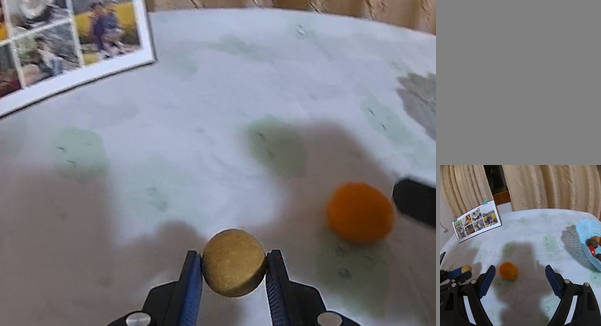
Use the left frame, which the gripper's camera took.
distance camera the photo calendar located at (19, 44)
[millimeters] 239 mm
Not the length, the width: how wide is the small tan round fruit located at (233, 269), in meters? 0.023 m
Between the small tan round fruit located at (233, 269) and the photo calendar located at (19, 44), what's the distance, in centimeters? 29.6 cm
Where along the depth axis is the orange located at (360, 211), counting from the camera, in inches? 6.7 in
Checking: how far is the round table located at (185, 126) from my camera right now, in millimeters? 254 mm
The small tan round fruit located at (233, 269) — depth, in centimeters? 11.0 cm
